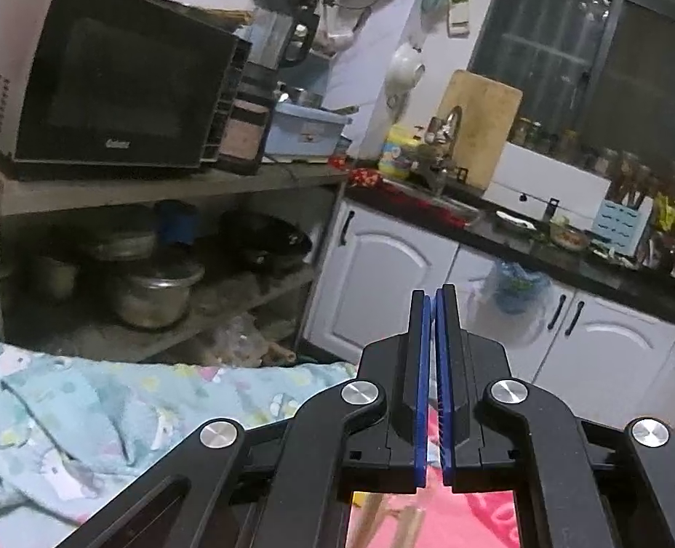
1. depth of pixel (562, 96)
No need to be exact. Tell me briefly.
Roughly 1.7 m from the viewpoint.
2. Measure the straight-line distance from pixel (600, 86) to pixel (503, 51). No need to be exact. Tell me briefly.
Estimated: 0.5 m.
3. How far does pixel (582, 291) lie from the point of view of this shot? No need to be exact. Answer in a sentence.
It's about 1.3 m away.
4. Is the gap between the camera and pixel (572, 260) smaller than 0.9 m? (yes/no)
no
5. What's the depth to pixel (636, 208)? No need to be exact. Tell me briefly.
Estimated at 1.6 m.
6. Is pixel (561, 88) out past 0.8 m from the camera? (yes/no)
yes
